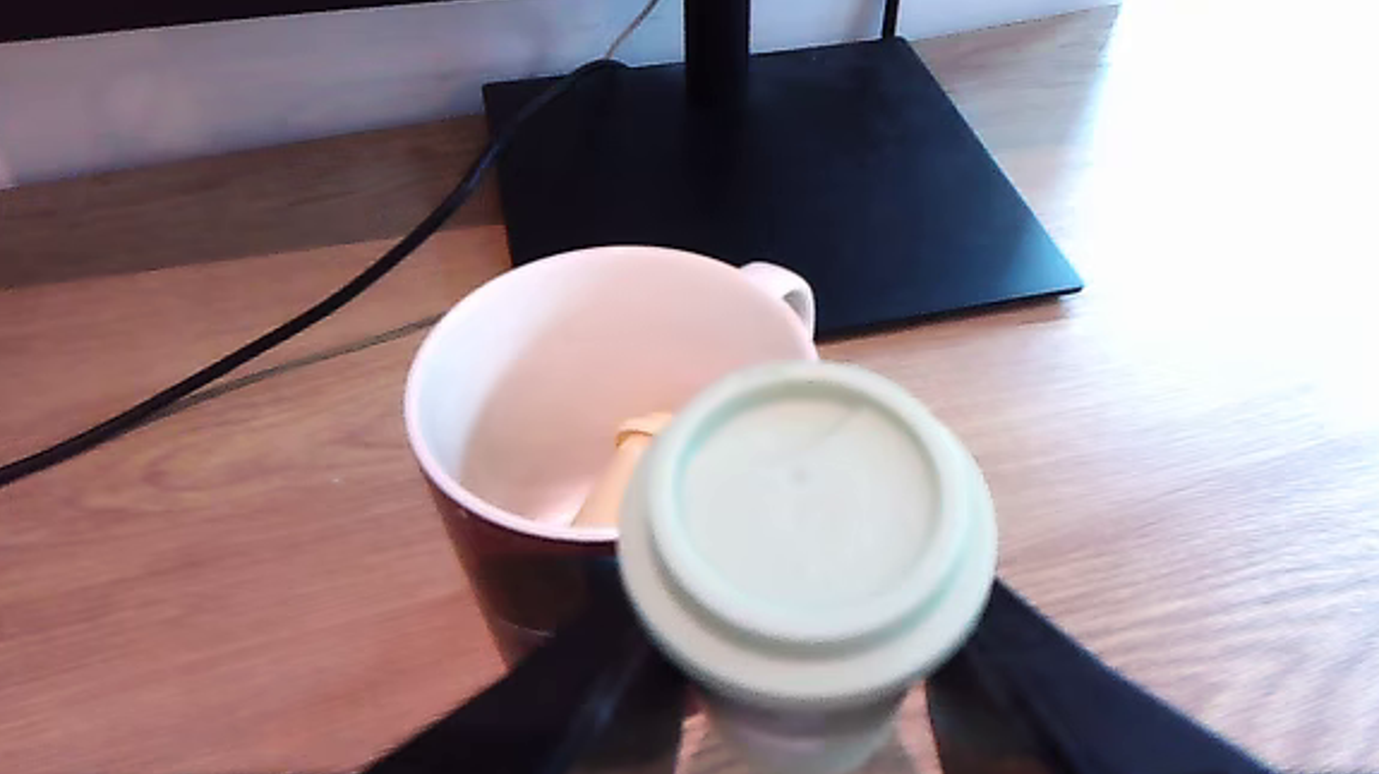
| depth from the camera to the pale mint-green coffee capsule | 3.8 inches |
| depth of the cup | 10.4 inches |
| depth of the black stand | 16.1 inches |
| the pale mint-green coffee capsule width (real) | 1.3 inches |
